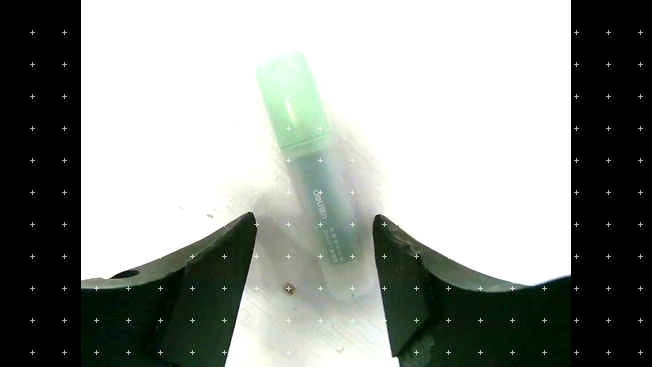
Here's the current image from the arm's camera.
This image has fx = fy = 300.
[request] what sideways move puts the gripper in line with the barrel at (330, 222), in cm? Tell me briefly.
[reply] Best guess: 0.8 cm to the right.
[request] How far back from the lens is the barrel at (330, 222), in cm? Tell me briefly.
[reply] Close to 14.4 cm.
